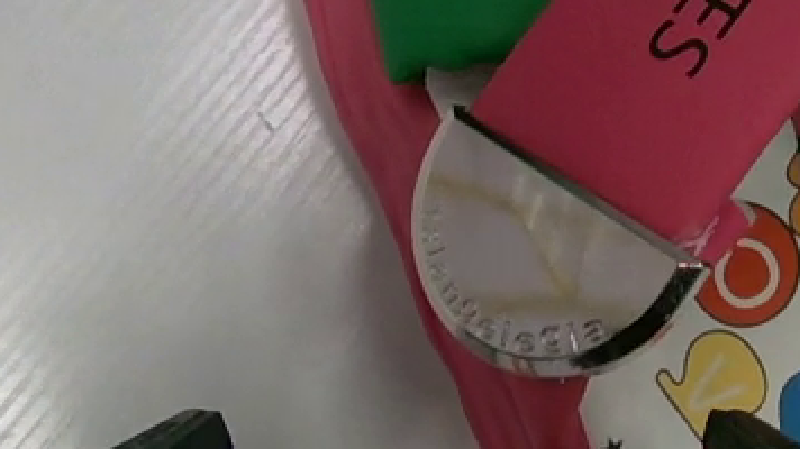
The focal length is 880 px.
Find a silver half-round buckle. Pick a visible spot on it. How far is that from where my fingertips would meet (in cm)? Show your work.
Where the fingertips would meet: pixel (464, 422), depth ≈ 14.9 cm
Silver half-round buckle: pixel (538, 259), depth ≈ 14.1 cm
Ahead = object depth − fingertip depth = 14.1 − 14.9 = -0.8 cm
Right of the fingertips ≈ 1.2 cm
Down from the fingertips ≈ -2.7 cm
Distance = √(ahead² + right² + down²) = √((-0.8)² + 1.2² + (-2.7)²) = 3.1 cm
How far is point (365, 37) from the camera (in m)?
0.167
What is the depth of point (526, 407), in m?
0.172
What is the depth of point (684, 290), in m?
0.133
